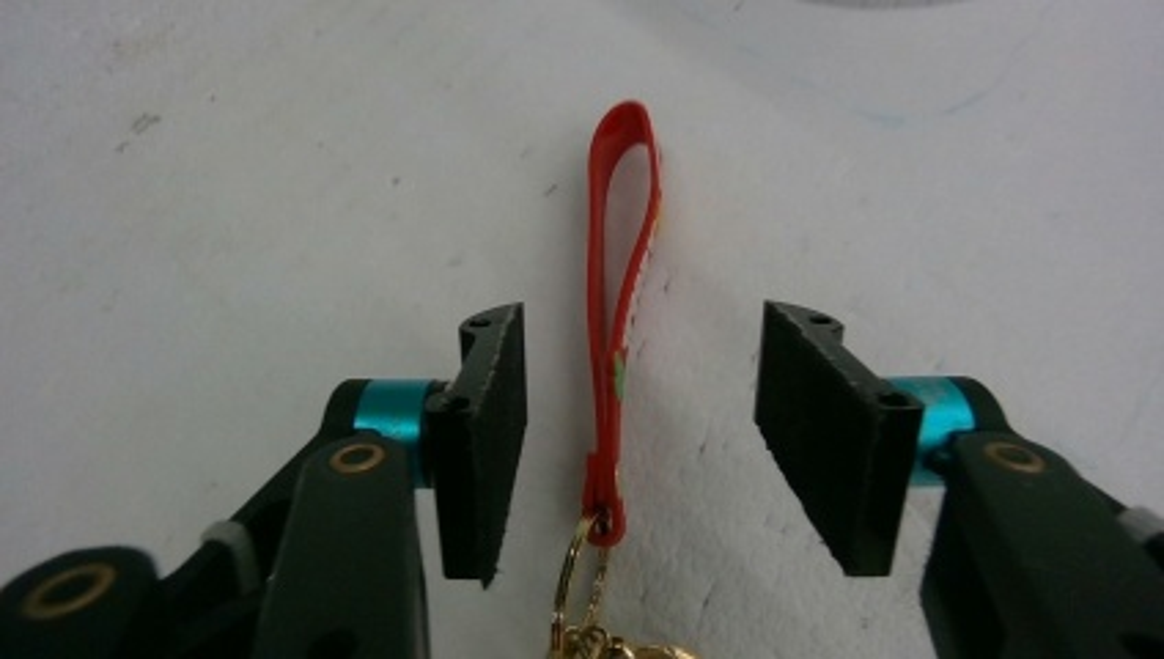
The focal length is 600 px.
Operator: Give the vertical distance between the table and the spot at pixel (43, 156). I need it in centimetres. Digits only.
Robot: 0.0
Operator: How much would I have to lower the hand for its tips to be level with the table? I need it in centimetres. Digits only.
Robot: 3.3
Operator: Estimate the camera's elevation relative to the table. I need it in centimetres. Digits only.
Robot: 14.1
